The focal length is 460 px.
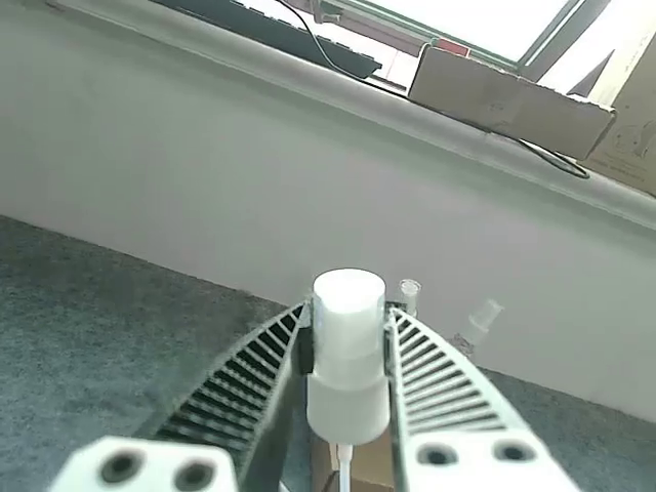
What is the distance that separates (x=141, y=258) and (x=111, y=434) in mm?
248

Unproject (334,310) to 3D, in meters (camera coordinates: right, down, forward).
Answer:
(0.002, 0.017, 0.121)

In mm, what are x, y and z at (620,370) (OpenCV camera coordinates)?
(367, 155, 581)

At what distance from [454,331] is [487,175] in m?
0.199

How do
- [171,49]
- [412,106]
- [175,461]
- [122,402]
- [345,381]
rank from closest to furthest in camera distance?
[175,461]
[345,381]
[122,402]
[412,106]
[171,49]

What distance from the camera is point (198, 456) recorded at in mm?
75

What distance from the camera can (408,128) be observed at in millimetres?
408

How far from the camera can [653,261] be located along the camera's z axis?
516mm

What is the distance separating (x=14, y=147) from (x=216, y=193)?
0.211m

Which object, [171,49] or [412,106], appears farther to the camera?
[171,49]

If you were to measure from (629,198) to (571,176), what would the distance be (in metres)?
0.071

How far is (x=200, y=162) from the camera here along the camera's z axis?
486 millimetres

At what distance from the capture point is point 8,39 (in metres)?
0.433

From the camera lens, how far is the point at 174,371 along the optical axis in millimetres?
395

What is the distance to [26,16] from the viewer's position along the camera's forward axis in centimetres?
42.1

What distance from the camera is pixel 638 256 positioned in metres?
0.514

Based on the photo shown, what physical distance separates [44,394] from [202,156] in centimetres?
26.0

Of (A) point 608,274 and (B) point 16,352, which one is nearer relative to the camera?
(B) point 16,352

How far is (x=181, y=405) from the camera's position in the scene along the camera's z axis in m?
0.093

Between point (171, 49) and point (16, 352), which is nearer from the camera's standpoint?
point (16, 352)

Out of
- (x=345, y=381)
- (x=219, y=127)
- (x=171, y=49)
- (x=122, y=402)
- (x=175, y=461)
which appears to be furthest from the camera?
(x=219, y=127)

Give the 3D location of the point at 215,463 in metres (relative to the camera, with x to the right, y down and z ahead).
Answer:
(-0.018, 0.034, 0.073)

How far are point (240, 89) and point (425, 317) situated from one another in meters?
0.332
